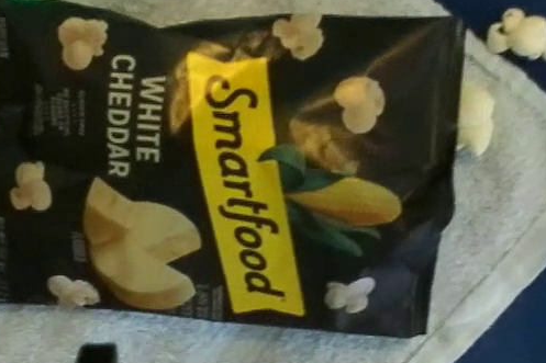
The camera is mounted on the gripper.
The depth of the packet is 29.2 cm.
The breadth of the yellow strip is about 2.8 cm.
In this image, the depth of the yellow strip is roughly 29.0 cm.
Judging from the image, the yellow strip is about 9.6 cm long.
